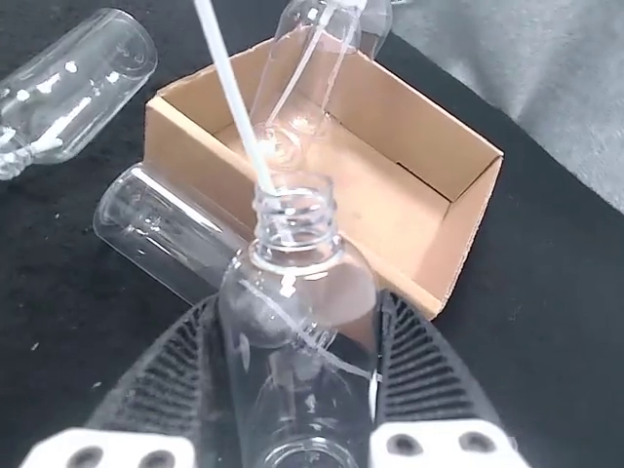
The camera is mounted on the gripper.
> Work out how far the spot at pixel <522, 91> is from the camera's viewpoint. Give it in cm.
41.0 cm.
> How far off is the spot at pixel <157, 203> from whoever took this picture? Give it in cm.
19.7 cm.
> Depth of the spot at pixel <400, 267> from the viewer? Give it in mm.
265 mm.
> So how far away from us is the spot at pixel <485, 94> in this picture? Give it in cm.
43.0 cm.
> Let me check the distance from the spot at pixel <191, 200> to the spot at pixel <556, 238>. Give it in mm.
279 mm.
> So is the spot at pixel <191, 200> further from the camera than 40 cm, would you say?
No.
